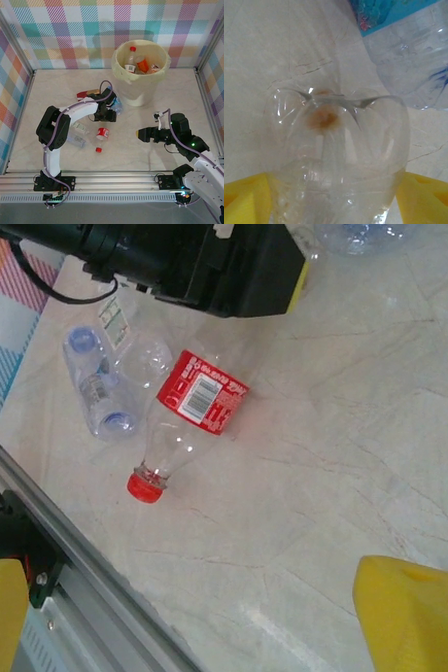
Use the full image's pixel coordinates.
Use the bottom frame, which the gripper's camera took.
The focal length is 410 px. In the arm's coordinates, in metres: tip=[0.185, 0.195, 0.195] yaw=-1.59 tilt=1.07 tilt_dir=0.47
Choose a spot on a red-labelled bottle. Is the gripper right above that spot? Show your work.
Red-labelled bottle: at (203, 399)
Spot straight below the gripper: (410, 596)
Offset right in the image ≈ -0.101 m
Offset up in the image ≈ 0.137 m
Image right, in the arm's axes = (cos(yaw), sin(yaw)) = (cos(-1.59), sin(-1.59)) = (-0.019, -1.000)
Image up, in the arm's axes = (-sin(yaw), cos(yaw)) = (1.000, -0.019)
Move = offset right * image right + offset up * image up = -0.101 * (-0.019, -1.000) + 0.137 * (1.000, -0.019) = (0.139, 0.098) m
New position = tip + move = (0.185, 0.195) + (0.139, 0.098) = (0.324, 0.293) m
Length of the move = sqrt(0.139^2 + 0.098^2) = 0.170 m
Lined up (within 0.02 m)? 0.170 >= 0.02, so no
